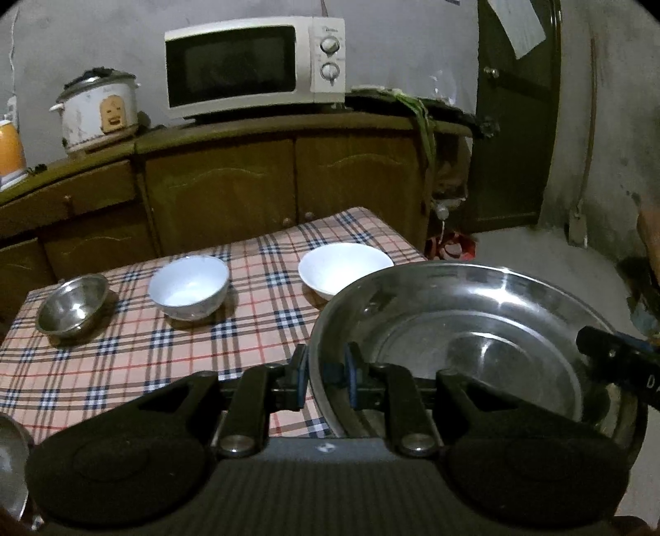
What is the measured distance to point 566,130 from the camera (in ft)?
4.703

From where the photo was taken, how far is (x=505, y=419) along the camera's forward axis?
6.2 centimetres

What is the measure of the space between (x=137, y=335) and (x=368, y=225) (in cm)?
51.8

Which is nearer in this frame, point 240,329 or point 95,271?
point 240,329

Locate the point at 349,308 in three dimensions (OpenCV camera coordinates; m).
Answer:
(0.013, 0.016, 0.191)

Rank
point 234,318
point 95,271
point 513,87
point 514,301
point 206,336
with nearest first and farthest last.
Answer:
point 514,301
point 206,336
point 234,318
point 95,271
point 513,87

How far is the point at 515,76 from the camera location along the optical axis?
3.807 ft

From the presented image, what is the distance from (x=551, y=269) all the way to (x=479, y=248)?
0.451 meters

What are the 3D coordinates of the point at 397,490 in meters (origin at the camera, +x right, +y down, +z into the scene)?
(0.012, 0.038, 0.045)

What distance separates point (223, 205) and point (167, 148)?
0.199m

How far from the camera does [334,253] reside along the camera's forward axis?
52.5cm

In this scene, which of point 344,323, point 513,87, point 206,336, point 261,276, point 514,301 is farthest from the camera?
point 513,87

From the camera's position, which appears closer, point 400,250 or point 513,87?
point 400,250

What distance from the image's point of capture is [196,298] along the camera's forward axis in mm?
463

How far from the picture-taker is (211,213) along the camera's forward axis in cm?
69.9

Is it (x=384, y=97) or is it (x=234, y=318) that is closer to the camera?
(x=234, y=318)

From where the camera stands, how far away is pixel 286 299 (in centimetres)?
48.6

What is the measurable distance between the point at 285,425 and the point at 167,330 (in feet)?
0.794

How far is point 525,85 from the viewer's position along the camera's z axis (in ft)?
3.978

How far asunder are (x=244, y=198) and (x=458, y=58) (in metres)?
1.177

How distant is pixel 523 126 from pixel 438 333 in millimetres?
1822

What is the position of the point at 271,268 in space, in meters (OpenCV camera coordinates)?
(-0.103, -0.025, 0.549)

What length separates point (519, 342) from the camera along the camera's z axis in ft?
0.629
